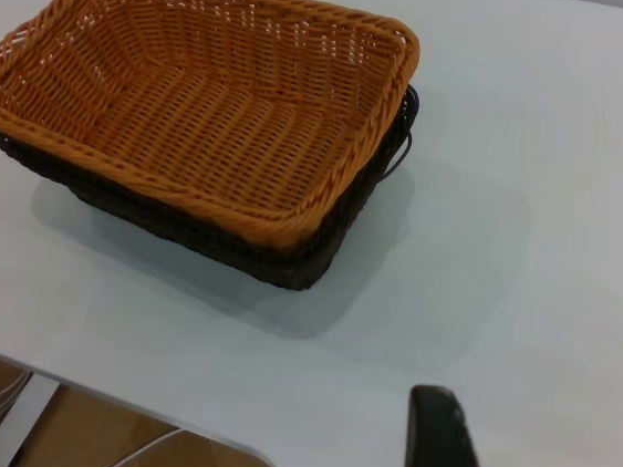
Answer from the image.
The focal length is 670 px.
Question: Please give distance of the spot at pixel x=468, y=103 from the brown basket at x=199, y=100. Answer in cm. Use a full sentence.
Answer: Between the spot at pixel x=468, y=103 and the brown basket at x=199, y=100, the distance is 25.1 centimeters.

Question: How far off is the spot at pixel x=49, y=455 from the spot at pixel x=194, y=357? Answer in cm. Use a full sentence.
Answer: The distance of the spot at pixel x=194, y=357 from the spot at pixel x=49, y=455 is about 84.5 centimeters.

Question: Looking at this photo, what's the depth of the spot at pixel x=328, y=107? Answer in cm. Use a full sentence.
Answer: The depth of the spot at pixel x=328, y=107 is 57.8 centimeters.

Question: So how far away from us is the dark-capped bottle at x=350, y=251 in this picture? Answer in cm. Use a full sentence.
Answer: This photo doesn't show any dark-capped bottle.

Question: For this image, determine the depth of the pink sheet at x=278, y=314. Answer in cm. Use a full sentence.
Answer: I can't find the pink sheet in this picture.

